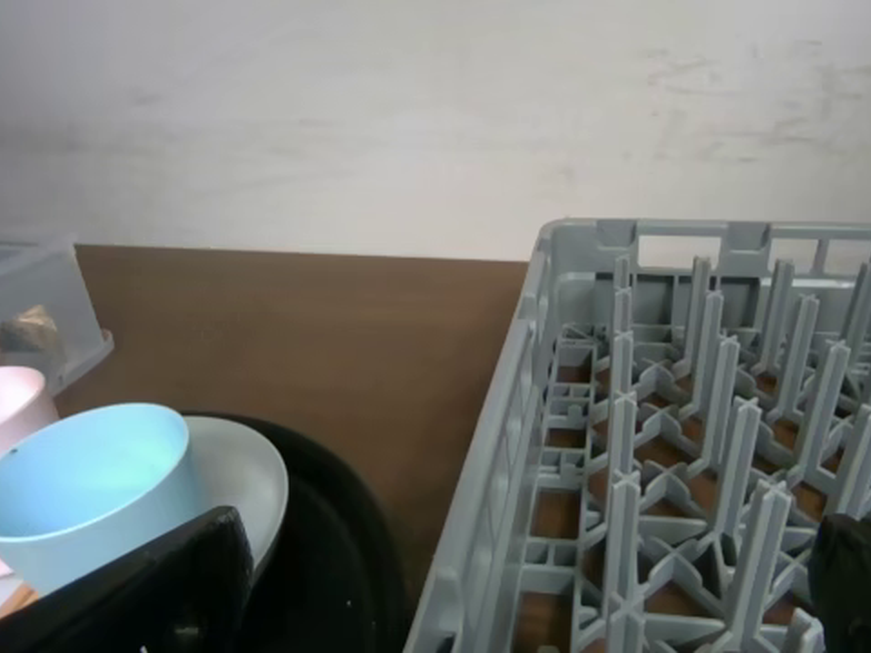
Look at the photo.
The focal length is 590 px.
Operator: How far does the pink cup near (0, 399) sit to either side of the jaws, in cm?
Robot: It's 26.0 cm left.
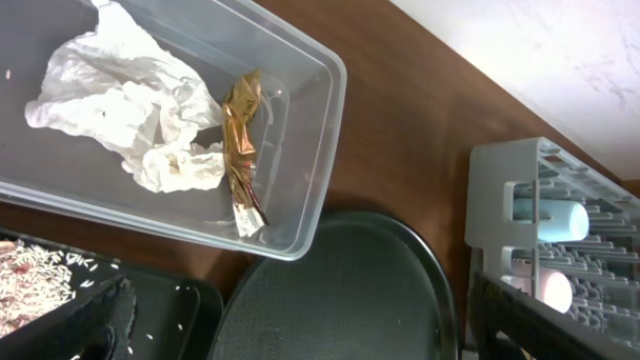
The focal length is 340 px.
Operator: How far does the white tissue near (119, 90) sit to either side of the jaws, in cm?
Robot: It's 14.2 cm left.
